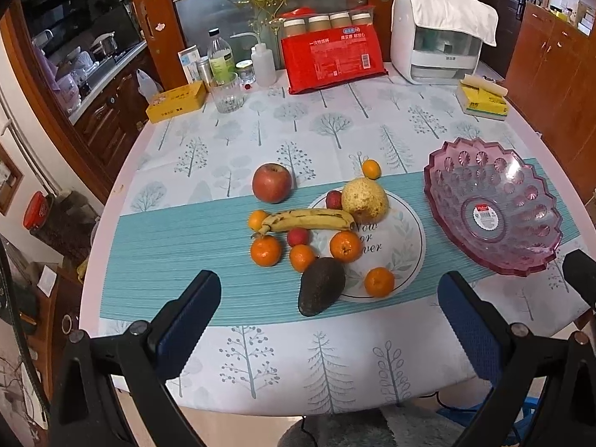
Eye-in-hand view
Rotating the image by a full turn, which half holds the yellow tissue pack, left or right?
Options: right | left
right
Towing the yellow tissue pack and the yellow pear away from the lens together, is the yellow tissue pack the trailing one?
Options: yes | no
no
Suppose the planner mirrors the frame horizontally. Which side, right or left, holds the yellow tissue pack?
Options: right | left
left
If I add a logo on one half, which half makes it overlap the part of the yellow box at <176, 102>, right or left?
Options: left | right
left
